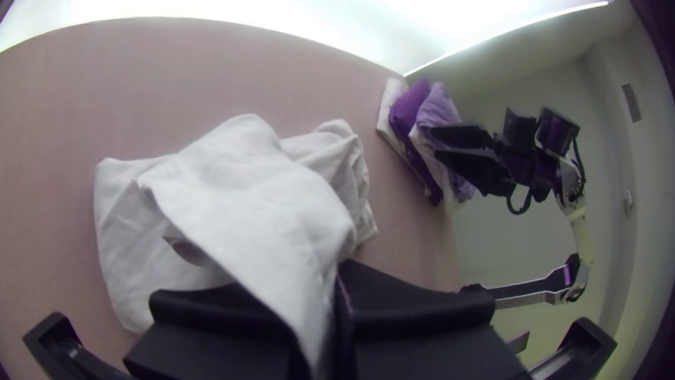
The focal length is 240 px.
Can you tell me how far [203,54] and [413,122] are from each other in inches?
16.50

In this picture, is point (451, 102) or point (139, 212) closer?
point (139, 212)

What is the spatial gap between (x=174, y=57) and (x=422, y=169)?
548 millimetres

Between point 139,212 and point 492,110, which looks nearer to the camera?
point 139,212

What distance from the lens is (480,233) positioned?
158.3 centimetres

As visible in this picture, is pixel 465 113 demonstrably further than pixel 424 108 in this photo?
Yes

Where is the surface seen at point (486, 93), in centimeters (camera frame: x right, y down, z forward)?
(128.1, -77.5, 142.6)

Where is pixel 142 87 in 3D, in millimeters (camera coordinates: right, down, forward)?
(-206, -124, 204)

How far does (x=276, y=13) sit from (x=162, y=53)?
34.1 centimetres

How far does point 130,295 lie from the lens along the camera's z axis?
0.16 meters

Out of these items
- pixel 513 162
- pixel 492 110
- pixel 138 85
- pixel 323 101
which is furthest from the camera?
pixel 492 110

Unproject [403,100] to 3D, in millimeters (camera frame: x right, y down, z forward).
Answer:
(191, -216, 502)

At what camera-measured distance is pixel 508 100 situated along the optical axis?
1307 millimetres

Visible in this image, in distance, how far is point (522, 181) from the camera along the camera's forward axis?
24.6 centimetres

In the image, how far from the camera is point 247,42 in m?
0.32

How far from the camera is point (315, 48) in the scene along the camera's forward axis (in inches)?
16.90

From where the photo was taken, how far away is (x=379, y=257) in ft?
1.38

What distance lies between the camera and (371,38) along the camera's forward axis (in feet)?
2.14

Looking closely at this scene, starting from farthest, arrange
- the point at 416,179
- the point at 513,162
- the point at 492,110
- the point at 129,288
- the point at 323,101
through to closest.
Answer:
the point at 492,110 > the point at 416,179 > the point at 323,101 > the point at 513,162 > the point at 129,288

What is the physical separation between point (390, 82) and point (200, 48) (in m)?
0.47

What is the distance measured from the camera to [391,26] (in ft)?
1.98

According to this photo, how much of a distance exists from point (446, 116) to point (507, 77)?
1.45 meters

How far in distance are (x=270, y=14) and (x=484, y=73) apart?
1.38 metres
